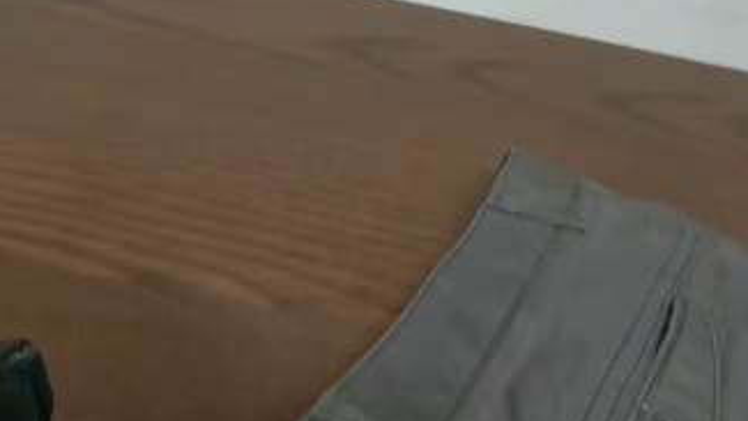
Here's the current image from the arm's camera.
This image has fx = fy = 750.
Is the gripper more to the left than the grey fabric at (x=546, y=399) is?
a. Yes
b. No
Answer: a.
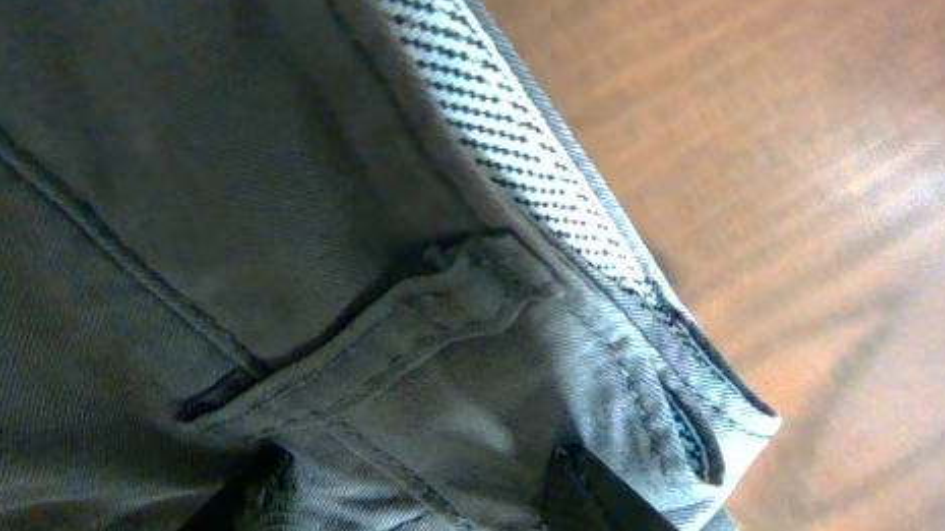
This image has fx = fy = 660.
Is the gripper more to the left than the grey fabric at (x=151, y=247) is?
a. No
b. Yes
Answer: a.
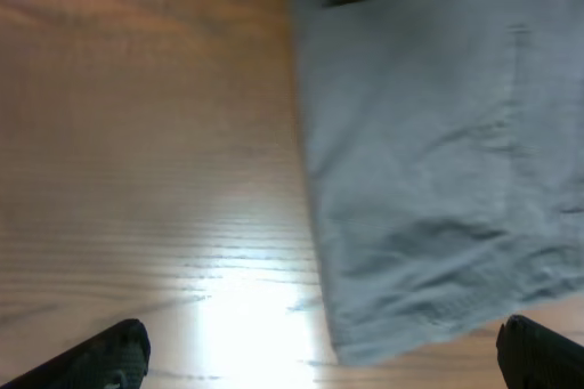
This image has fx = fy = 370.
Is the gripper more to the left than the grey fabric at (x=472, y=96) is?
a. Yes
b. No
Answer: a.
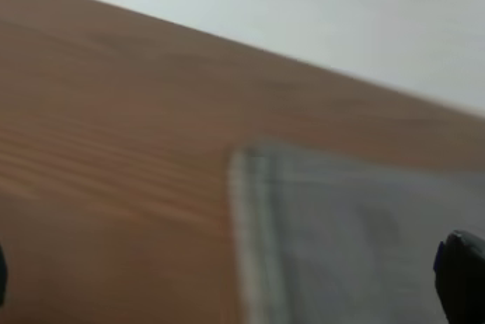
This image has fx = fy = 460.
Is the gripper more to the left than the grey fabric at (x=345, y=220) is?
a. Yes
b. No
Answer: a.
